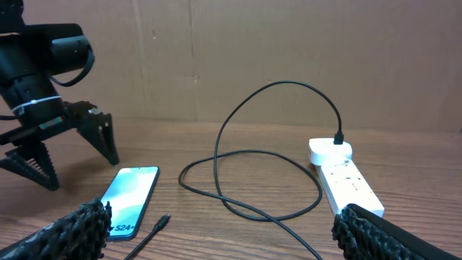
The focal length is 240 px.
<question>Measure the sideways offset of the phone @ x=128, y=192 from the jaws.
(A) right 0.162 metres
(B) left 0.162 metres</question>
<answer>B</answer>
<question>Is the phone @ x=128, y=192 still farther away than 0.5 metres along the line the tool tip is pointing?
(A) No
(B) Yes</question>
<answer>A</answer>
